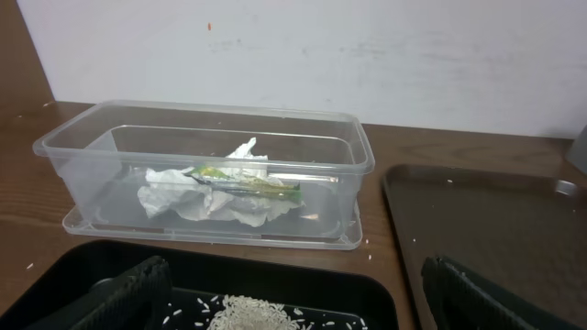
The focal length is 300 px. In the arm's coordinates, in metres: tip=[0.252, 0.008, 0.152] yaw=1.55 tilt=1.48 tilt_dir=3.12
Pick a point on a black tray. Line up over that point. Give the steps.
Black tray: pixel (337, 297)
Spot straight below the gripper: below the image
Gap right in the image: about 0.045 m
Gap up in the image: about 0.092 m
Image right, in the arm's axes = (cos(yaw), sin(yaw)) = (cos(1.55), sin(1.55)) = (0.021, 1.000)
Image up, in the arm's axes = (-sin(yaw), cos(yaw)) = (-1.000, 0.021)
Move = gap right * image right + gap up * image up = 0.045 * (0.021, 1.000) + 0.092 * (-1.000, 0.021) = (-0.091, 0.047) m
Goal = tip + move = (0.252, 0.008) + (-0.091, 0.047) = (0.161, 0.055) m
Length of the move = sqrt((-0.091)^2 + 0.047^2) = 0.102 m
Lined up to begin with (within 0.02 m)? 0.102 >= 0.02, so no
